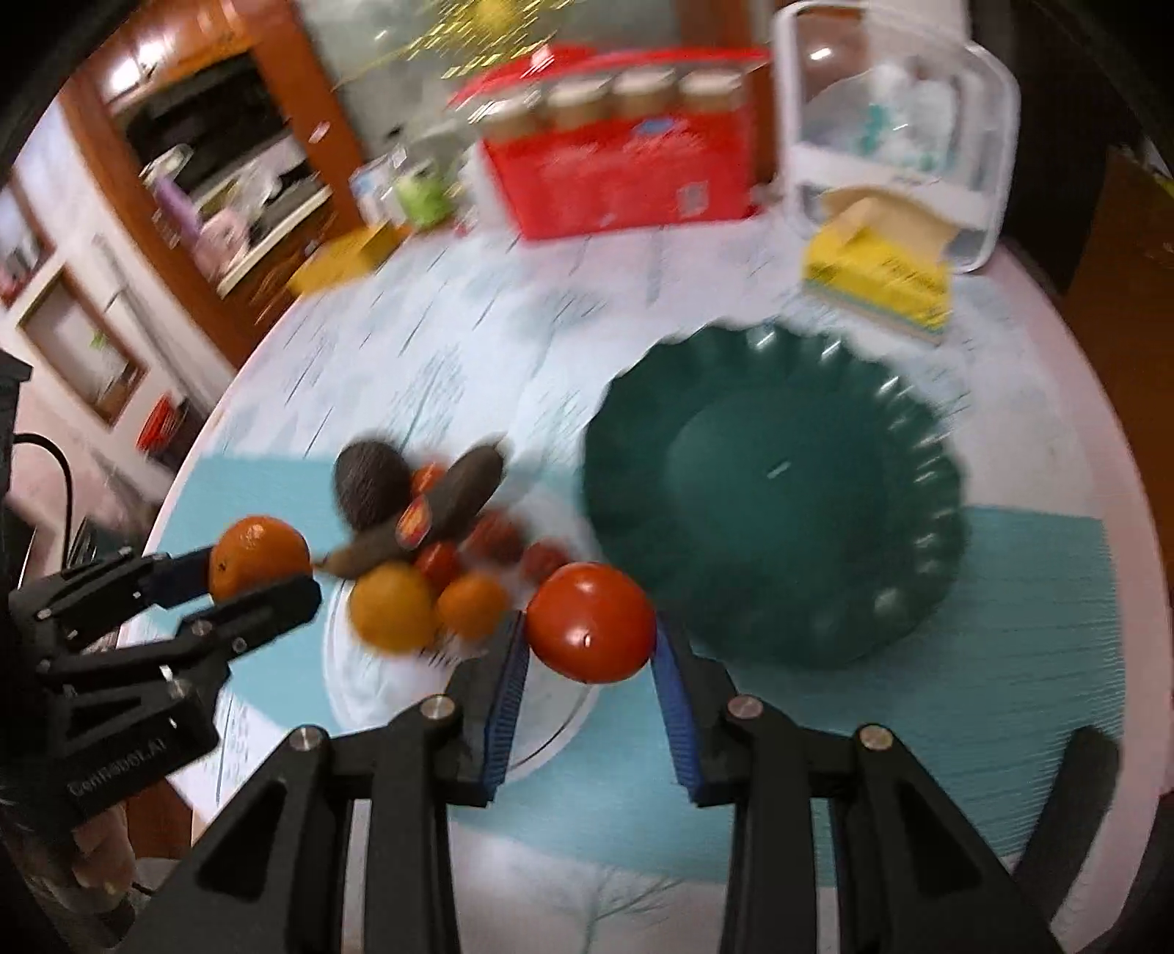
To fit around the red tomato at (588, 621), the fingers should spread 3.2 centimeters.
The nearer to the camera, of the red tomato at (588, 621) and the yellow box at (352, 256), is the red tomato.
The 3D distance between the red tomato at (588, 621) and the dark green scalloped plate at (768, 478) comes to 18.9 centimeters.
